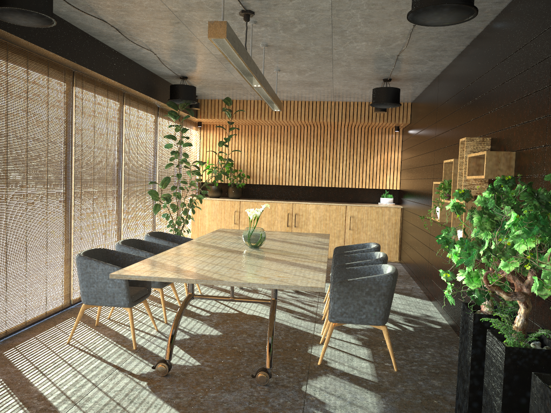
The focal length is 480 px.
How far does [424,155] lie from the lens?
8.35 metres

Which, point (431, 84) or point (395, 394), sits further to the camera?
point (431, 84)

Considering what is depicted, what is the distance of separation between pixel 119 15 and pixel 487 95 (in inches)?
158

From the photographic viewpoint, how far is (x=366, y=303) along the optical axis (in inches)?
179

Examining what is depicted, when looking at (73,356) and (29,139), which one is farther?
(29,139)

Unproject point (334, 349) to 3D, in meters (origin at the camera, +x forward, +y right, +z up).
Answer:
(5.05, 0.62, -1.52)

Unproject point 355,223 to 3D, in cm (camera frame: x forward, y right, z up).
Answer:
(1085, 182, -40)

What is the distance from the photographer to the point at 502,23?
4575mm

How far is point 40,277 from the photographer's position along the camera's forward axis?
5562 millimetres

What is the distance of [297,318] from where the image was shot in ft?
20.1

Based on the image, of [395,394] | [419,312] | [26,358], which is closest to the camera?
[395,394]

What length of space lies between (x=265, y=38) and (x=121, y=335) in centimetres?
386

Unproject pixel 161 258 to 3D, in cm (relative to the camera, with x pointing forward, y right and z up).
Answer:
(488, -116, -53)

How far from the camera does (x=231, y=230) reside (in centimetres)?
770

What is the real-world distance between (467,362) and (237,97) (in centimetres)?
786

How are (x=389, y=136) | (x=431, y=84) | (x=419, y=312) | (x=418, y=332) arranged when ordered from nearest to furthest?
(x=418, y=332), (x=419, y=312), (x=431, y=84), (x=389, y=136)

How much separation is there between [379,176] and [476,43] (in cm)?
600

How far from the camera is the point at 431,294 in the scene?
23.9 ft

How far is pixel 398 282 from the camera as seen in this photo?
860cm

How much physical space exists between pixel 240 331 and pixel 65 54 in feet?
12.4

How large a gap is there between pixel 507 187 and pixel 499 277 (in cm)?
72

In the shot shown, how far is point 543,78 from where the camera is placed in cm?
362

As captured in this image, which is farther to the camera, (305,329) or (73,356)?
(305,329)
